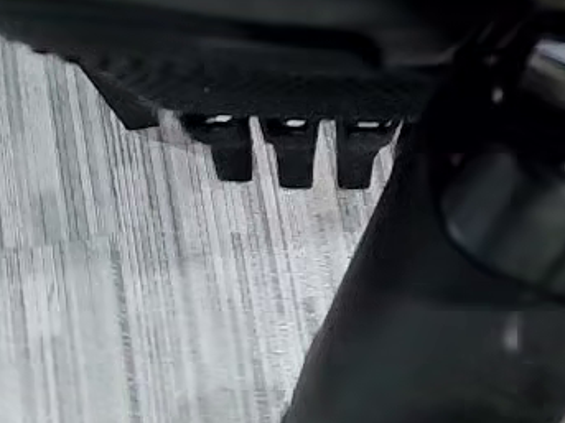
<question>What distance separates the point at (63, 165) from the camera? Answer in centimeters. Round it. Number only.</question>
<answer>64</answer>
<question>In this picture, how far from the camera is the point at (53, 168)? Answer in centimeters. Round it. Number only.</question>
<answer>64</answer>
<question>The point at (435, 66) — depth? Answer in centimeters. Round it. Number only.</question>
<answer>6</answer>
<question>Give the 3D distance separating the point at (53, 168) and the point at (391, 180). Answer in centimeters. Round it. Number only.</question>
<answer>64</answer>
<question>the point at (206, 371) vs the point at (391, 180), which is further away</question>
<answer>point at (206, 371)</answer>
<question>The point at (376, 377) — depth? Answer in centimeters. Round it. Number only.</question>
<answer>7</answer>
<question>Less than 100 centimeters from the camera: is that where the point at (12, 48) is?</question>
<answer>yes</answer>
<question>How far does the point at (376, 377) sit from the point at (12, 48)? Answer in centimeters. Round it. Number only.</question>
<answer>73</answer>
